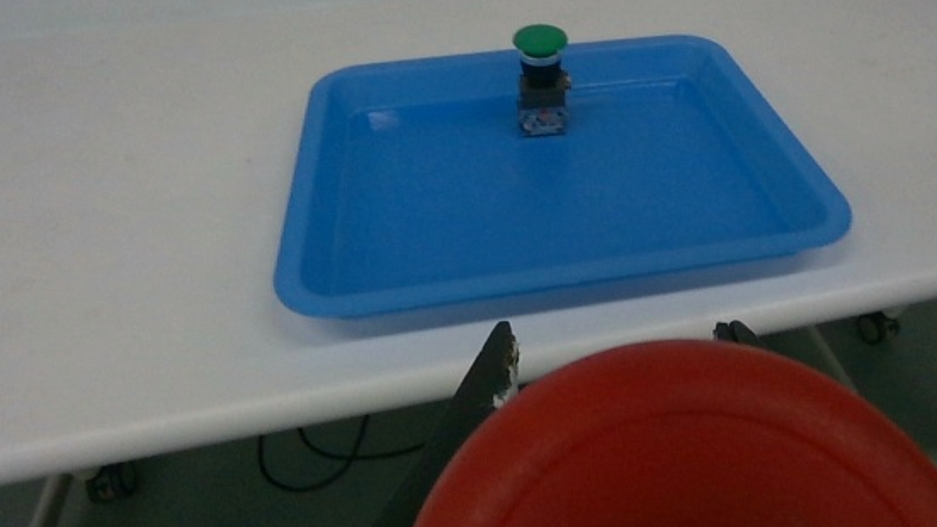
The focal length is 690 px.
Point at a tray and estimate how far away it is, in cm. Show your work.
Pixel: (425, 203)
Edge pixels: (287, 202), (787, 129)
Size in the image = sqrt((787 - 287)^2 + (202 - 129)^2) = 505 px
Real size ≈ 32.4 cm
Distance = focal length * real size / size in the image = 690 * 32.4 / 505 = 44.3 cm
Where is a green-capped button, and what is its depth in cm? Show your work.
Pixel: (538, 41)
Edge pixels: (514, 40), (567, 40)
Size in the image = 567 - 514 = 53 px
Real size ≈ 3.6 cm
Distance = focal length * real size / size in the image = 690 * 3.6 / 53 = 46.9 cm
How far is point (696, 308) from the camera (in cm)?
38.2
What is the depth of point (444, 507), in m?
0.064
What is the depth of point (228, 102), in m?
0.565
